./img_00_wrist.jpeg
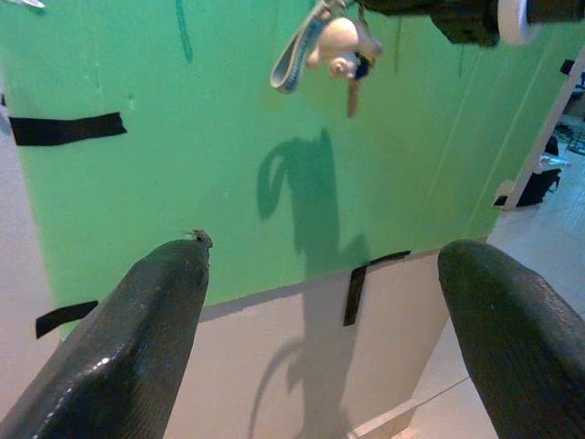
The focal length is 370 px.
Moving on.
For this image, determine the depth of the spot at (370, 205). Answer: Approximately 0.427 metres
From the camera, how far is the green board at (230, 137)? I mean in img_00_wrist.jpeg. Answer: Approximately 0.301 metres
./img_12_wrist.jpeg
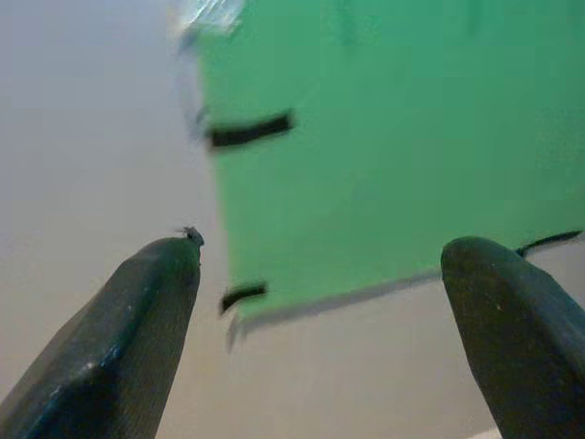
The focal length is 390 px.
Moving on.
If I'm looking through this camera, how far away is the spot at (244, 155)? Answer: Approximately 0.301 metres
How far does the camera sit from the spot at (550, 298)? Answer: Approximately 0.067 metres
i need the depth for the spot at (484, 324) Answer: Approximately 0.080 metres
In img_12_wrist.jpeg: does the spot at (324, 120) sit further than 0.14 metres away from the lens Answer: Yes
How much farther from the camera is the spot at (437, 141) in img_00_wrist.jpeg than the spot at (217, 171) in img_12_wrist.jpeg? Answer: 0.127 metres
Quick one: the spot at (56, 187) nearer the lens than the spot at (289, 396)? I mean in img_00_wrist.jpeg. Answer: Yes
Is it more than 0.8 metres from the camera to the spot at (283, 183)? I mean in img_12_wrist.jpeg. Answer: No
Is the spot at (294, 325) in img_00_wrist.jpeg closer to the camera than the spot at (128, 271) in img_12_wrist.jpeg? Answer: No
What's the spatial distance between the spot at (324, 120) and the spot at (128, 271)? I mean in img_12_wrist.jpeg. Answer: Approximately 0.247 metres
